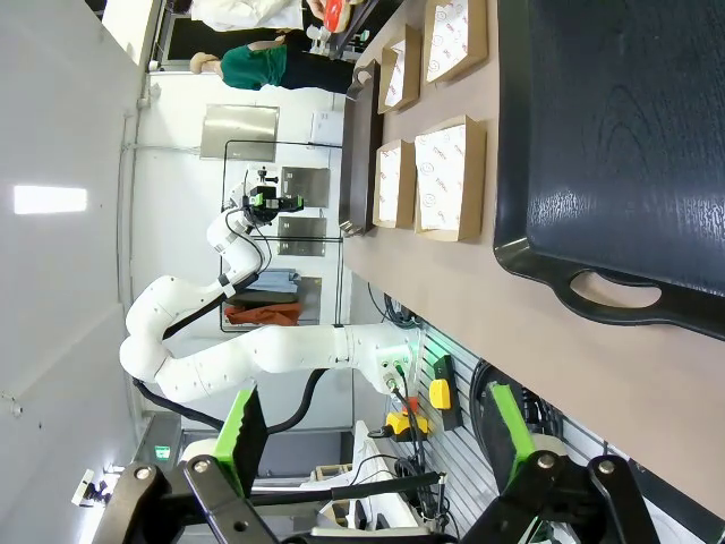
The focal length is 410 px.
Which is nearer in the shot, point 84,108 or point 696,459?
point 696,459

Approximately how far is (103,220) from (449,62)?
3.725 meters

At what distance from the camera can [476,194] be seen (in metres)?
0.448

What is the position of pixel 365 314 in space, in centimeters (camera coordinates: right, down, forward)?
(-2.7, 32.8, 404.8)

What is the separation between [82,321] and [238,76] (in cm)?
230.6

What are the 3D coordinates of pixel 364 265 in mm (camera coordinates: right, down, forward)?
(-9, -35, 932)

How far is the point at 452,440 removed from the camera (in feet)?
2.569

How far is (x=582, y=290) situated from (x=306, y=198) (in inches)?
173.28

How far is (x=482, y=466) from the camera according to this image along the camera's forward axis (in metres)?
0.661

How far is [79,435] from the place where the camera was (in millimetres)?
2583

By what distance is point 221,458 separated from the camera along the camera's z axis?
10.1 centimetres

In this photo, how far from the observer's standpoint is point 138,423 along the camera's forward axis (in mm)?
4049

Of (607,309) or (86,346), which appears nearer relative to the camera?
(607,309)

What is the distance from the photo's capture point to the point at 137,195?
3.935m

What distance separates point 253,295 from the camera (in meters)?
4.177

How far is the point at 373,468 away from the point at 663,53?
3.810 feet

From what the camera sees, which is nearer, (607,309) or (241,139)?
(607,309)
